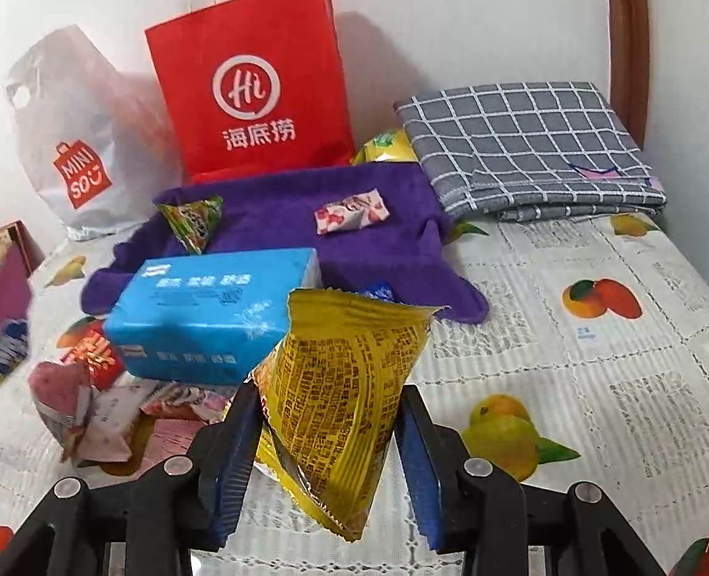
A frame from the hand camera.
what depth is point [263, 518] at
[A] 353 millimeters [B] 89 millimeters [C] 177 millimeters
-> C
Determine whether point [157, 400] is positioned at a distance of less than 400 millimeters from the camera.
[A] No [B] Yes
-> B
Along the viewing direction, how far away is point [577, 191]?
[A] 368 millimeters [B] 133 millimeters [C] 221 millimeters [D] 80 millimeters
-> A
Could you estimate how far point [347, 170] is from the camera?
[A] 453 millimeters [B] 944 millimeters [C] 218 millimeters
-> A
